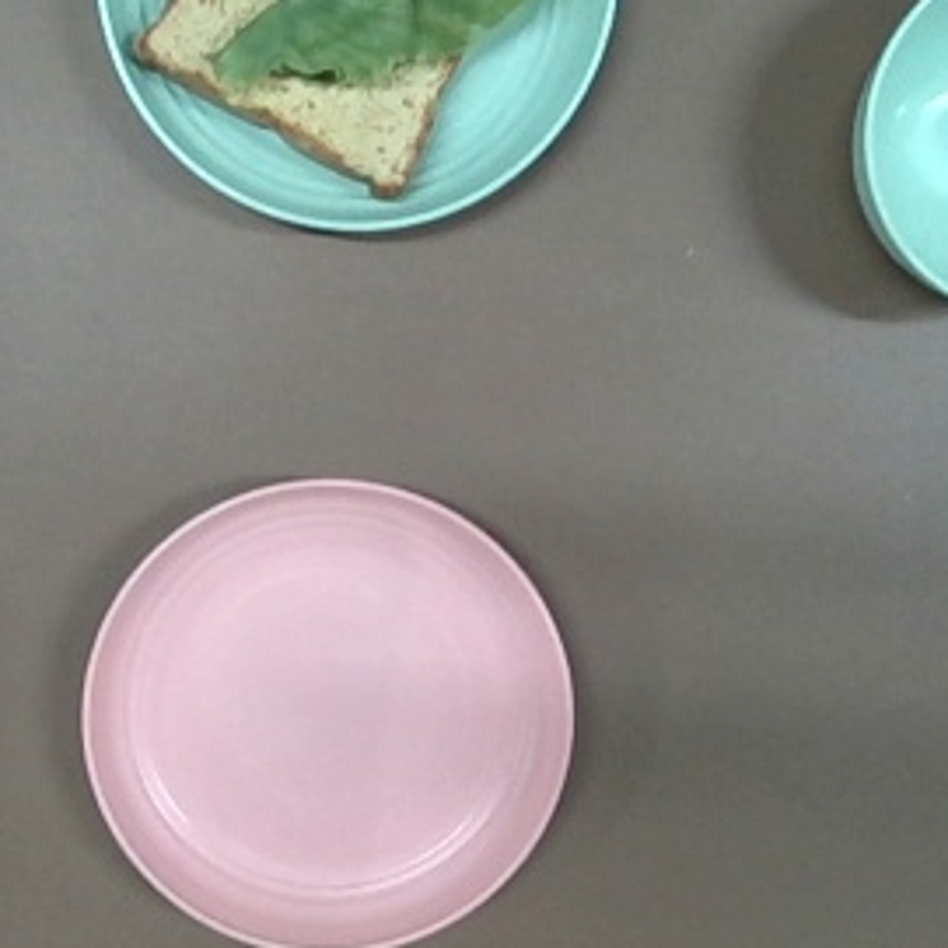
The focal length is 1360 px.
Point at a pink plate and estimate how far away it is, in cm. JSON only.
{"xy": [330, 690], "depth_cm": 57.0}
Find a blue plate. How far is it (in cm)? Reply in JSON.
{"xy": [515, 92], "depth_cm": 53.2}
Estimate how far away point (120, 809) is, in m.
0.558
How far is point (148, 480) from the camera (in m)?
0.560
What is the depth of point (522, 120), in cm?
53.1
